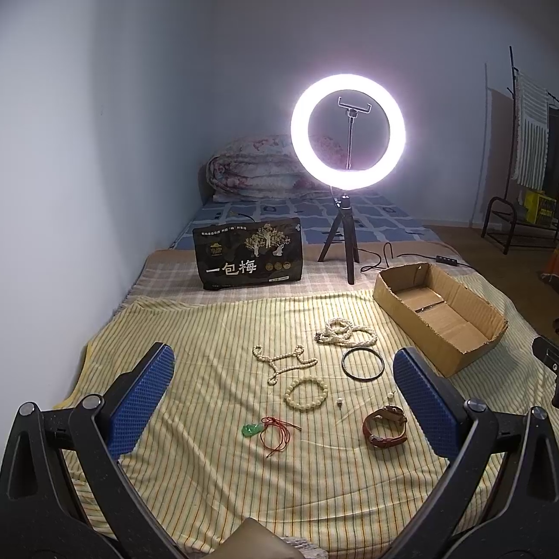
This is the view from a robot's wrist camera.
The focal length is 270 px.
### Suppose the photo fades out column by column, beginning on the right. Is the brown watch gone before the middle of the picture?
Yes.

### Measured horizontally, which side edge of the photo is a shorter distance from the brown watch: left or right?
Right.

